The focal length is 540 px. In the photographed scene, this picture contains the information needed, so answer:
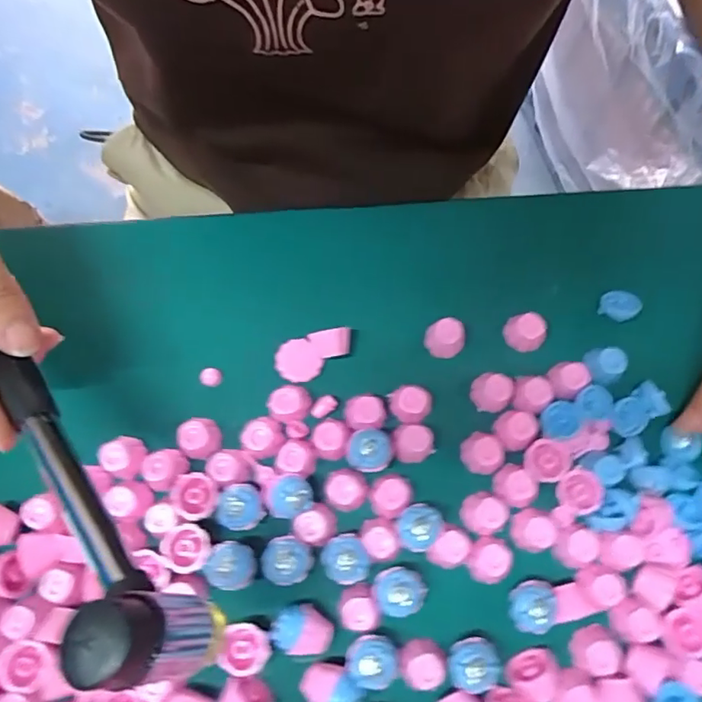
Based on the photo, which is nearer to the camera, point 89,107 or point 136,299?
point 136,299

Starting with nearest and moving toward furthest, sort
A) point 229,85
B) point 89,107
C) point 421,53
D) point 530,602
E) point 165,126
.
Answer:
point 530,602 → point 421,53 → point 229,85 → point 165,126 → point 89,107

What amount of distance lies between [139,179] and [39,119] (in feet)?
3.101

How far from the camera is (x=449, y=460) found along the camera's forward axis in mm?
271

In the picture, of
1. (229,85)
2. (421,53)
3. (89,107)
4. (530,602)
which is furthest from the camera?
(89,107)

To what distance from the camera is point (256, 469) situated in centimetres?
27.1

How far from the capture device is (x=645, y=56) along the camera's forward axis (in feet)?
2.417

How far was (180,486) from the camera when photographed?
258mm

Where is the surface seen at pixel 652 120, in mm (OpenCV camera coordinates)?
(465, -356, 824)

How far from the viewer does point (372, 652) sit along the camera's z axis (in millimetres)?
234

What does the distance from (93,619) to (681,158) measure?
2.863 ft

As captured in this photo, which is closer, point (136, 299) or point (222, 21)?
point (222, 21)

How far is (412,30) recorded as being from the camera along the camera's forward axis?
0.805ft

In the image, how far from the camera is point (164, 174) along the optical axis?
1.295ft

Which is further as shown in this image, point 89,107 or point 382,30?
point 89,107

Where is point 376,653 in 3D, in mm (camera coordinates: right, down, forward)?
(11, 131, 233)

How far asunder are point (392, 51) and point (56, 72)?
3.895 feet

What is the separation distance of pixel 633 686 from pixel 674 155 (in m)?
0.755

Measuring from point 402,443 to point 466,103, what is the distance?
0.215m

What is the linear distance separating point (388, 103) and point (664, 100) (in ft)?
2.061

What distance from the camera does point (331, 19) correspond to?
0.771 ft

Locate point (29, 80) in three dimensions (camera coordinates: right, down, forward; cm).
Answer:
(-65.7, -55.4, 111.8)

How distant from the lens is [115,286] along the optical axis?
0.929 feet
